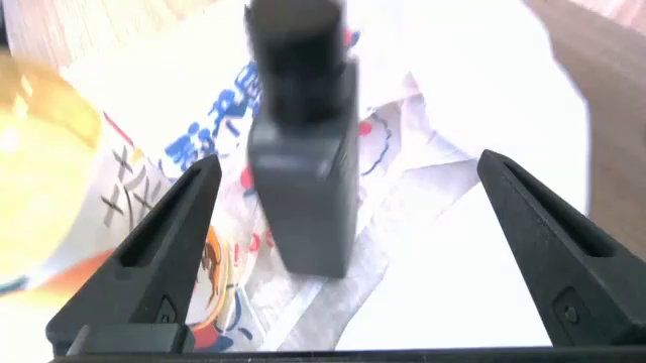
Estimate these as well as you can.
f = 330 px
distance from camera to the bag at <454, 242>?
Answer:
17.9 centimeters.
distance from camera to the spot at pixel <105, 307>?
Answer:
6.4 centimeters.
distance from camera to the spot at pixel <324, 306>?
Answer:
18.1 centimeters.
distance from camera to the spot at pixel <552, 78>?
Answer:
16.6 centimeters.
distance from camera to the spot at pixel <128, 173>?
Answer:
10.2 centimeters.
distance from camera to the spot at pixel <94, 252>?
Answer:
9.1 centimeters.
